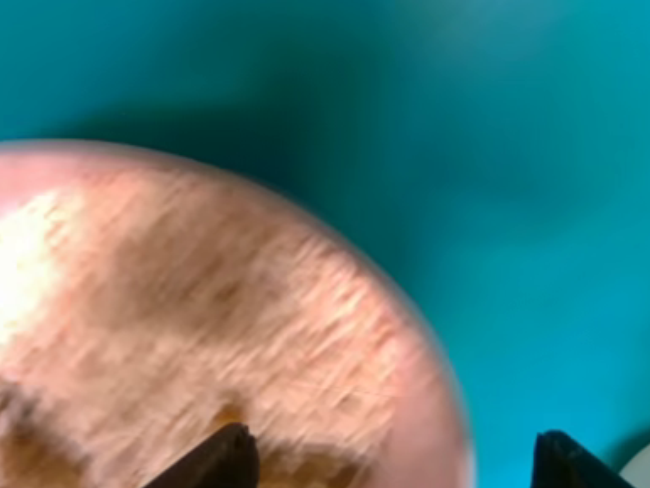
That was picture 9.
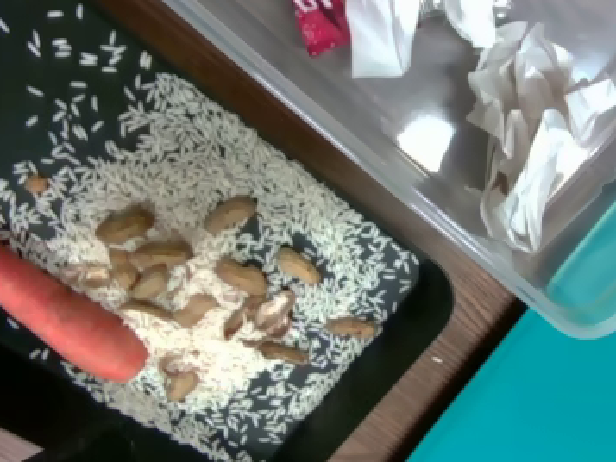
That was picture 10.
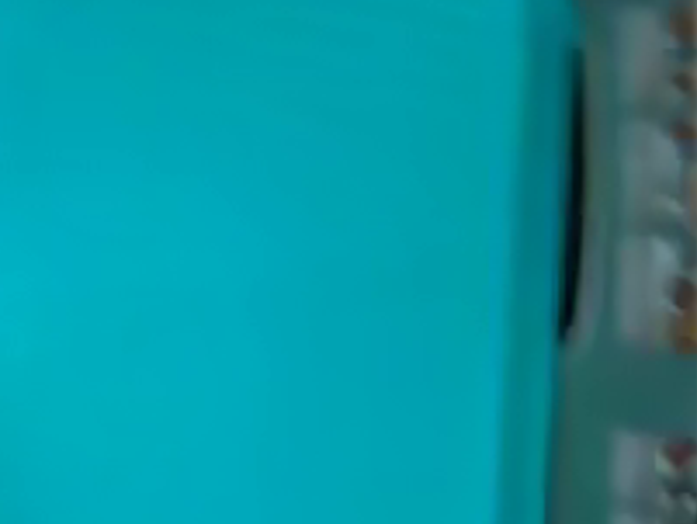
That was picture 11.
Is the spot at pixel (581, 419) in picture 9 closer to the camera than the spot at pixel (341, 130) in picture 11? Yes
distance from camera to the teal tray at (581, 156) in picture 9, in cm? 12.1cm
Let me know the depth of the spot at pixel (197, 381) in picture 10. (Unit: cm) 31.4cm
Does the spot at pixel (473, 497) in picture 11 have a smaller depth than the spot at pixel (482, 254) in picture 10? No
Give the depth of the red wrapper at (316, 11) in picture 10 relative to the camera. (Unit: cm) 23.3cm
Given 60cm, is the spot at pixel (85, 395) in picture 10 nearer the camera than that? Yes
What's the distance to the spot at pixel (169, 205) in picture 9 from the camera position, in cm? 11.5cm
